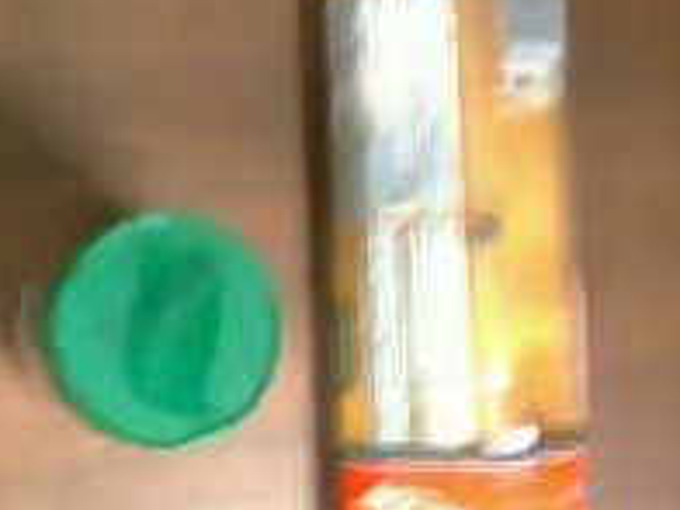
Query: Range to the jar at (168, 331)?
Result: About 31.2 centimeters.
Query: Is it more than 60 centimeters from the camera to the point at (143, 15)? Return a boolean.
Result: false
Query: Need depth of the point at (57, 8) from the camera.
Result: Looks like 38.7 centimeters.
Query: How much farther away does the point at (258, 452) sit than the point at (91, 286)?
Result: 10.3 centimeters.
